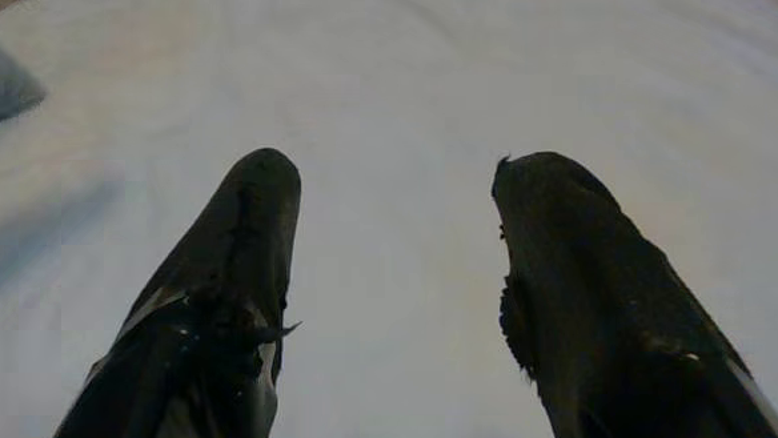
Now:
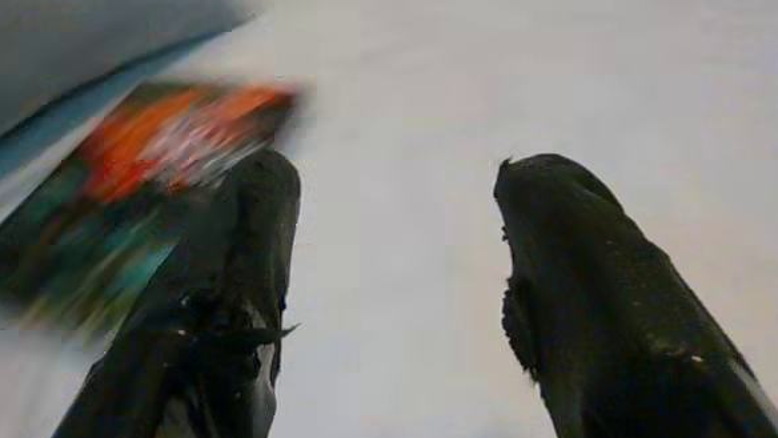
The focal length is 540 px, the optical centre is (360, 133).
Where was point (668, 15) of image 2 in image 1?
[460, 58]
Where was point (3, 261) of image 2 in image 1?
out of view
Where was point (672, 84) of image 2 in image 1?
[463, 131]
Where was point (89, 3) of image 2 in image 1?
out of view
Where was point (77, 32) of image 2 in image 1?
out of view
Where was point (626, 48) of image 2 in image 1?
[422, 98]
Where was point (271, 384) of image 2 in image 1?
on the gripper
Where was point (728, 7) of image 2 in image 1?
[512, 45]
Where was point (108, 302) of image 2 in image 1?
out of view
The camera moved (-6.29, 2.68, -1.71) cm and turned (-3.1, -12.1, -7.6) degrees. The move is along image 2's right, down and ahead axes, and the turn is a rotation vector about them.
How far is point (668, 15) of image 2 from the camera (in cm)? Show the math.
In image 1: (460, 58)
Lens distortion: small
Without the rotation = (460, 58) rotated by (3.1, 12.1, 7.6) degrees = (598, 45)
Shift in x = 598 − 668 = -70 px
Pixels from centre = 598 − 360 = 238 px
Depth = (focal length × move right − pixels from centre × move ahead) / shift = (540 × (-6.29) − 238 × (-1.71)) / (-70) = (-3396.6 − (-406.98)) / (-70) = -2989.62 / (-70) = 42.7 cm
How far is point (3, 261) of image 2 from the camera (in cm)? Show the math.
In image 1: out of view, so can't triangulate
Depth by eye ≈ 29.4 cm
